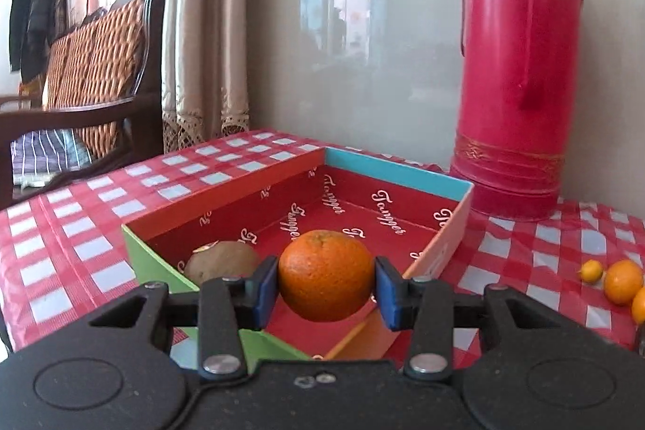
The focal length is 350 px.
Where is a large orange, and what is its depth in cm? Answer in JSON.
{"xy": [326, 270], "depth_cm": 11.2}
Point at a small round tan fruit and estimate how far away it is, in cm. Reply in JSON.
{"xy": [592, 270], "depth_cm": 22.8}
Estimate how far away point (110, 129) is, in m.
0.766
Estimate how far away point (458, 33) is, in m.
0.465
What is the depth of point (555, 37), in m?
0.274
